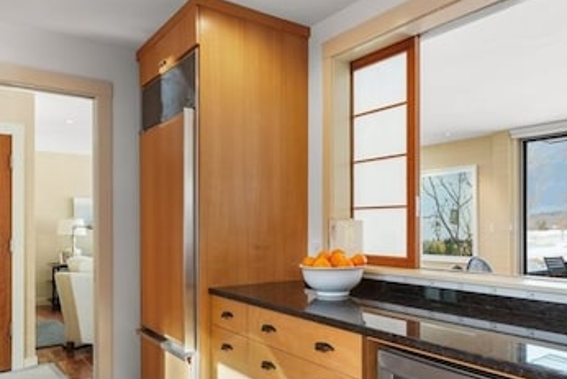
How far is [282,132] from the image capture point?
9.31 feet

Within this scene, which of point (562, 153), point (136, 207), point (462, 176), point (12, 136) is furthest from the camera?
point (462, 176)

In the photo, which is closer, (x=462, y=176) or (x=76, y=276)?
(x=76, y=276)

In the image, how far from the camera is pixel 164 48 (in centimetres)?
304

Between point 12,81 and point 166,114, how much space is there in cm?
95

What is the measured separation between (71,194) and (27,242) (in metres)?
4.73

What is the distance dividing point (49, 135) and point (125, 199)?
475 cm

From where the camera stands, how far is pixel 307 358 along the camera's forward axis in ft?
6.05

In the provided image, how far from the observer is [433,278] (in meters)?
2.10

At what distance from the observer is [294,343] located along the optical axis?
192 centimetres

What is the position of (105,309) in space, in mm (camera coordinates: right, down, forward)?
(-1145, 793, 3277)

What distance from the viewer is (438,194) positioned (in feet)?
25.7

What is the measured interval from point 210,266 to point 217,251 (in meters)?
0.08

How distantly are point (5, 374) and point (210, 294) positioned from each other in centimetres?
266

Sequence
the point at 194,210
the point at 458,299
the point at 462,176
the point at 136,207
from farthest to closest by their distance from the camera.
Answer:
the point at 462,176 → the point at 136,207 → the point at 194,210 → the point at 458,299

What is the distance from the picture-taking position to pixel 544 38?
3232 mm

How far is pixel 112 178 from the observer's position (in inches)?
133

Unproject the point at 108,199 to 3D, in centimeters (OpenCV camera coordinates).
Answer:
(-113, 8, 336)

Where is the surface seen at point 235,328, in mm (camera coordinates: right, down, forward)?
(-225, 676, 2336)

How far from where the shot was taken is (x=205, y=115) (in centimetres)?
259

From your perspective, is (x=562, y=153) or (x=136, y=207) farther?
(x=562, y=153)

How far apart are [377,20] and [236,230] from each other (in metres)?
1.31

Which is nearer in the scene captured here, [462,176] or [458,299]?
[458,299]
